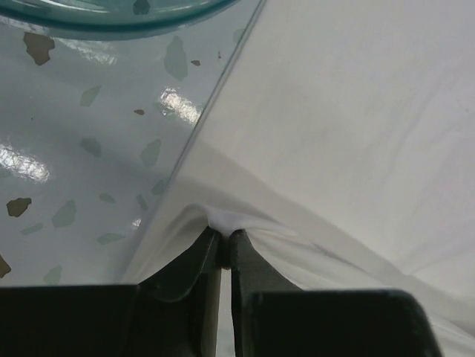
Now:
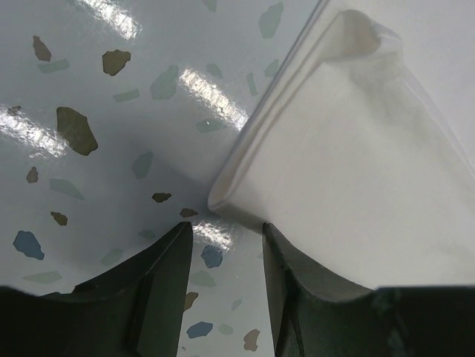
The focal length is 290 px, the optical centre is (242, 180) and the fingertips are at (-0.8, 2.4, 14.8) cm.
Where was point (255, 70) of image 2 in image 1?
[143, 191]
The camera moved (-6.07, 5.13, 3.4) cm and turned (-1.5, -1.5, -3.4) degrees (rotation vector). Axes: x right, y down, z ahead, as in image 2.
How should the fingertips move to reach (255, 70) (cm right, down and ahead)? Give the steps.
In image 1: (143, 191)
Lens distortion: small
Corrected for the turn = (143, 191) rotated by (1.5, 1.5, 3.4) degrees = (151, 178)
Parallax in y = 178 - 70 = 108 px
Pixels from centre = 178 - 180 = -2 px
Depth = (focal length * move down - pixels from centre * move ahead) / parallax = (290 * 5.13 - (-2) * 3.4) / 108 = (1487.7 - (-6.8)) / 108 = 1494.5 / 108 = 13.8 cm
Right of the camera = (x - centre x) * depth / focal length = (255 - 242) * 13.8 / 290 = 0.6 cm
Down from the camera = (y - centre y) * depth / focal length = (70 - 180) * 13.8 / 290 = -5.2 cm
From the fingertips = (right, down, depth) - fingertips = (0.6, -5.2, 13.8) - (-0.8, 2.4, 14.8) = (1.4, -7.6, -1.0) cm
Would closing now pinch that exact spot? no
